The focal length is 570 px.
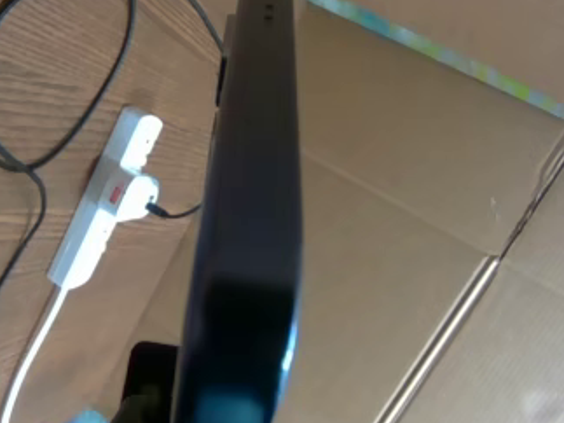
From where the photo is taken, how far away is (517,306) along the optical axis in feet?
2.912

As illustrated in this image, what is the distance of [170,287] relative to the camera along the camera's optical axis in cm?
98.1

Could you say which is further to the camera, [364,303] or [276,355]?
[364,303]

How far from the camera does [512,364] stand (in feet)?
2.918

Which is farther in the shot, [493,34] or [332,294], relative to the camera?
[332,294]

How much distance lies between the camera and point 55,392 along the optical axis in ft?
2.570

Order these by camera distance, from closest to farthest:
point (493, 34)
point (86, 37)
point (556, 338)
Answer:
point (86, 37), point (493, 34), point (556, 338)

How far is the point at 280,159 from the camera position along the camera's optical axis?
0.065 m

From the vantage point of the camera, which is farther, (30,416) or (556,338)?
(556,338)

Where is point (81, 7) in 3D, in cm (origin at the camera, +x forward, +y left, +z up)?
(41.6, 15.3, 15.5)

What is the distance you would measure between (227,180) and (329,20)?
925mm

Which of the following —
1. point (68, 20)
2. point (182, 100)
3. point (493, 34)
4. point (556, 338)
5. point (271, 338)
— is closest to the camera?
point (271, 338)

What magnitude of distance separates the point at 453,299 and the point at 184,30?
0.574 m

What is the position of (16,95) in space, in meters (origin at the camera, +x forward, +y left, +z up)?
(0.395, 0.195, 0.086)

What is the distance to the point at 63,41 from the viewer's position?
0.414 m

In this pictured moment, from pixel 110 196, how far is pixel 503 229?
1.969 ft

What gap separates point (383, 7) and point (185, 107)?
333 millimetres

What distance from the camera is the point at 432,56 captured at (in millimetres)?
905

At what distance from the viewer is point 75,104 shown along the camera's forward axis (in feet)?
1.547

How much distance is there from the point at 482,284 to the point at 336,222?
232 mm

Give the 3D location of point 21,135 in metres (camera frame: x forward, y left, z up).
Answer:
(0.424, 0.206, 0.060)

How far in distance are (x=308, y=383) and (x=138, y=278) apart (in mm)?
327

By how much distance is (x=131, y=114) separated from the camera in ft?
1.807
